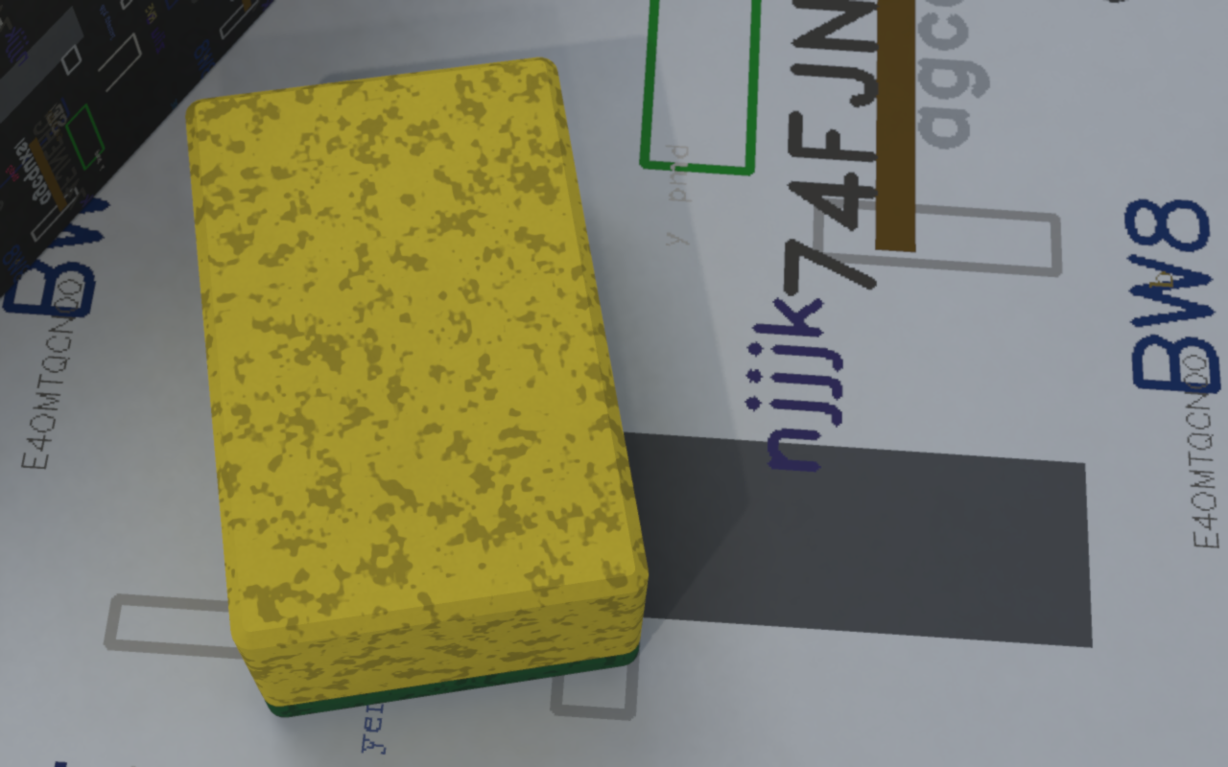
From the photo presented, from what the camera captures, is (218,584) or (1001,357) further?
(1001,357)

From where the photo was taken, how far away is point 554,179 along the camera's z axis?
0.309m

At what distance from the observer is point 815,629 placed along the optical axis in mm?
322

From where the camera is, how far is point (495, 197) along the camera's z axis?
307 mm

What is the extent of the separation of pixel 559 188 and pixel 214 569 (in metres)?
0.086

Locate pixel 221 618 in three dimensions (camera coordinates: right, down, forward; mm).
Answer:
(-64, 39, 320)

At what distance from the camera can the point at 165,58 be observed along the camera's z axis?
34.6 cm

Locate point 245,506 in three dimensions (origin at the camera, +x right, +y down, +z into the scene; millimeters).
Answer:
(-54, 18, 285)

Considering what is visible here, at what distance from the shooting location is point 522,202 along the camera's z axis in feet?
1.006

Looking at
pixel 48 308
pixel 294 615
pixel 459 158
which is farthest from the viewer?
pixel 48 308

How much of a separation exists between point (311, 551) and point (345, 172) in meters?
0.063

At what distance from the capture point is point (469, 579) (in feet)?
0.922

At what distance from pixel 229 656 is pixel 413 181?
3.25 inches

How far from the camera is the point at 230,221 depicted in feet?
0.997

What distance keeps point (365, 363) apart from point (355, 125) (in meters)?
0.042

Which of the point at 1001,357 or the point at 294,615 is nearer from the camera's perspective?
the point at 294,615

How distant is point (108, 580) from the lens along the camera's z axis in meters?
0.322
